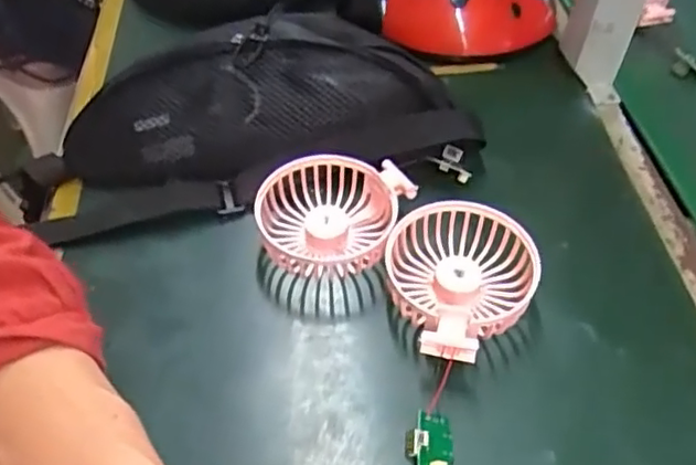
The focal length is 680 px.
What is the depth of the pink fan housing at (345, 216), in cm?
44.8
